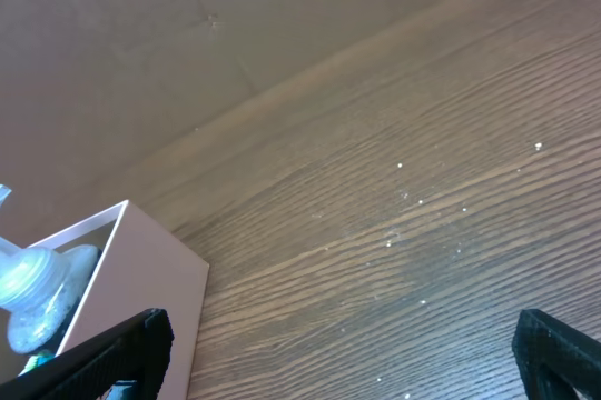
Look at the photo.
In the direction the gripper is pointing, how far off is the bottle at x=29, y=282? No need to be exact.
11 centimetres.

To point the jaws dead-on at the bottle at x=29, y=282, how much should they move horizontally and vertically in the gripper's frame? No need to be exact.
20 centimetres left, then 7 centimetres down.

